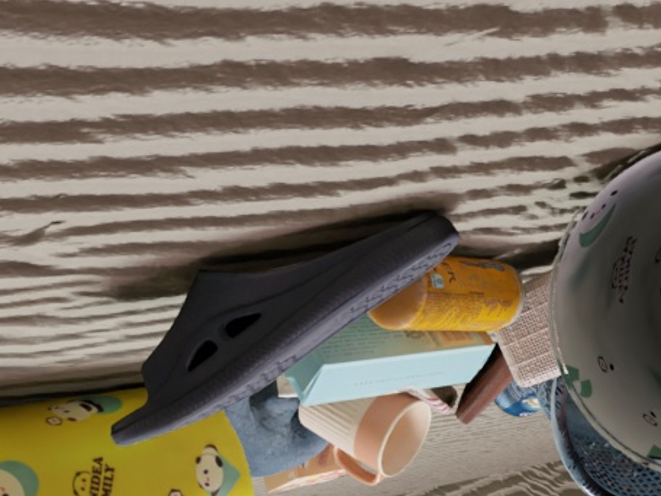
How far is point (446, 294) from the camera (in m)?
0.988
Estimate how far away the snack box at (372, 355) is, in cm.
105.8
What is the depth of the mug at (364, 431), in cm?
132.0
